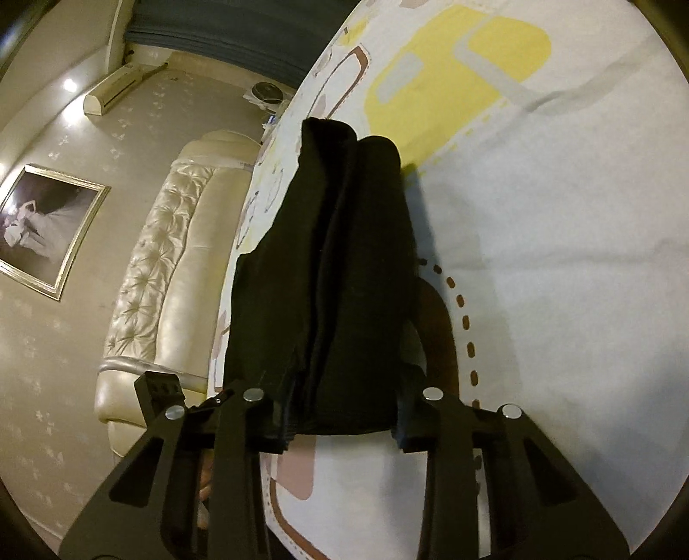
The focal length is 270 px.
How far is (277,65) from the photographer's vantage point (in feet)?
6.569

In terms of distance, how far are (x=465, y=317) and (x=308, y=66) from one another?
9.561 feet

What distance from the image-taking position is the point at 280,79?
7.086 ft

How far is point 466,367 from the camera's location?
9.3 cm

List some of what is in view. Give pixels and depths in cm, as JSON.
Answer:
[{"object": "cream tufted headboard", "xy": [171, 258], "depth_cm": 110.3}, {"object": "pants", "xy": [345, 258], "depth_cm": 11.8}, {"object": "sheet", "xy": [560, 258], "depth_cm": 6.9}]

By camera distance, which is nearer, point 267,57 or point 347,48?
point 347,48

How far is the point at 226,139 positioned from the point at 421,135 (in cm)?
181.1

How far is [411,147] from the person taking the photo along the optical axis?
0.161 metres

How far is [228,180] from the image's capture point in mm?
1377

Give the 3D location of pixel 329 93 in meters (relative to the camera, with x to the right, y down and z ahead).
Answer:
(-0.029, -0.364, 0.433)

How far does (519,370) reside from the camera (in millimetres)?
74

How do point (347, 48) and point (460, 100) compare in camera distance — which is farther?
point (347, 48)

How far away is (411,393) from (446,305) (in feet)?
0.155

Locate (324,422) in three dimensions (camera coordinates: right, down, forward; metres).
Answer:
(-0.008, 0.056, 0.092)

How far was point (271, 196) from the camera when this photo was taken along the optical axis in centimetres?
61.9

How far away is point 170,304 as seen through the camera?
100.2 centimetres

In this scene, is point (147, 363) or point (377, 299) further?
point (147, 363)

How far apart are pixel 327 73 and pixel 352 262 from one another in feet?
2.274
